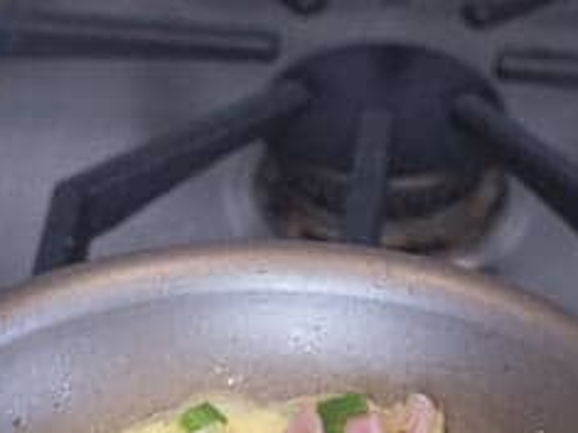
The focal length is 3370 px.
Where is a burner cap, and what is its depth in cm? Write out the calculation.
Location: (416, 148)
Opposite edges: (279, 131), (502, 175)
Size in the image = sqrt((502 - 279)^2 + (175 - 131)^2) = 227 px
Real size: about 7.0 cm
Depth = focal length * real size / size in the image = 3370 * 7.0 / 227 = 103.9 cm
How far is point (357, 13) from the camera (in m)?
1.087
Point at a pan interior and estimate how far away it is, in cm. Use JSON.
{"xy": [281, 353], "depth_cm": 91.3}
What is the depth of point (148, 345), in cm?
90.7
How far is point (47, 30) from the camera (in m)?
1.046
